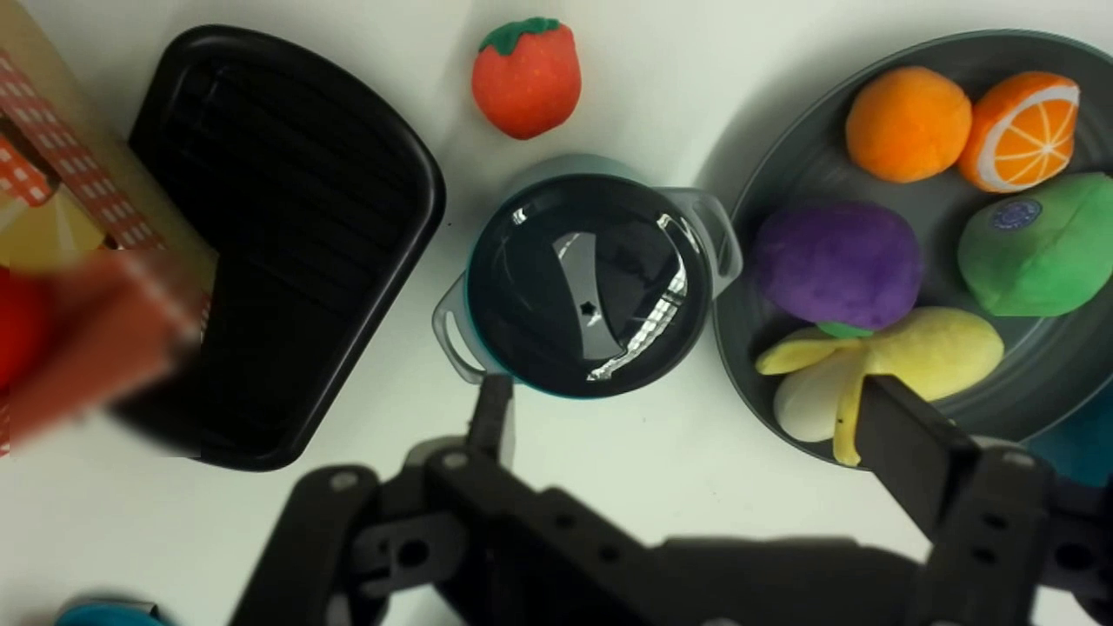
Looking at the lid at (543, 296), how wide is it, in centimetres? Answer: 11.2 cm
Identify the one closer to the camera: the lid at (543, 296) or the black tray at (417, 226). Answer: the lid
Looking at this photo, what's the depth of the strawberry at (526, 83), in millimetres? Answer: 298 mm
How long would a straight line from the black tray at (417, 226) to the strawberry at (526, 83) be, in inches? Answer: 3.8 in
